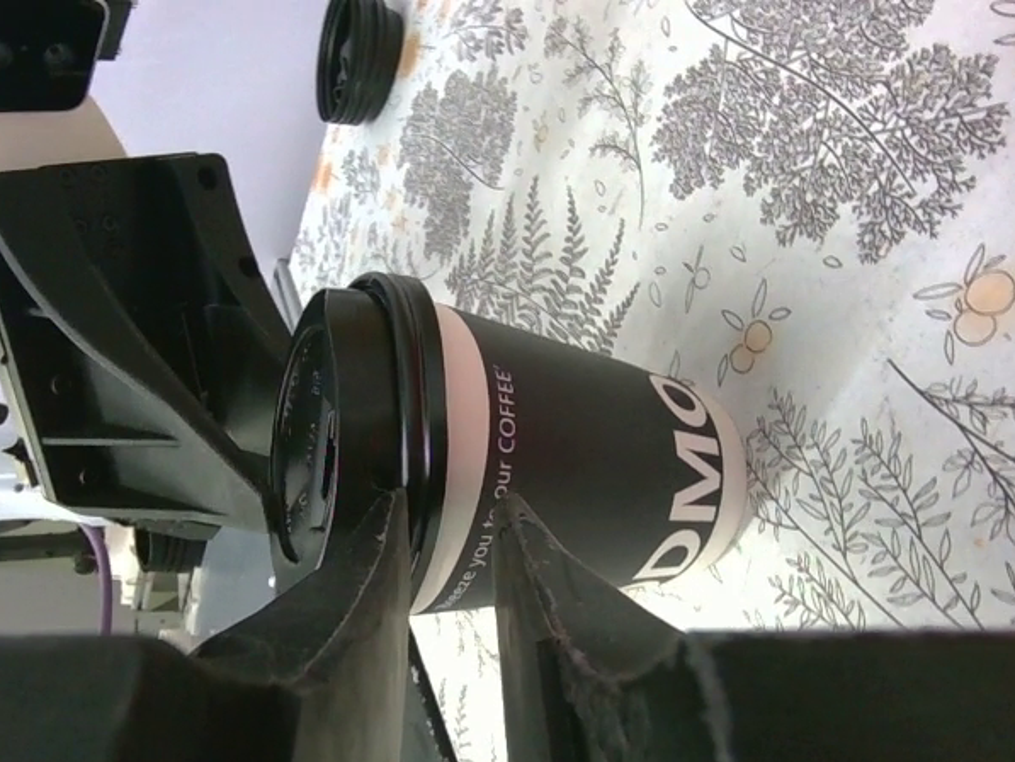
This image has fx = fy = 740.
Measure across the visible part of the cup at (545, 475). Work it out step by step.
True size ≈ 13.1 cm
Edge pixels: (277, 416), (744, 519)
Apparent size = √((744 - 277)² + (519 - 416)²) = 478 px
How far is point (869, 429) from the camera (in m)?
0.179
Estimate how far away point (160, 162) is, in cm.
23.4
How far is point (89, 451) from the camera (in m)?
0.224
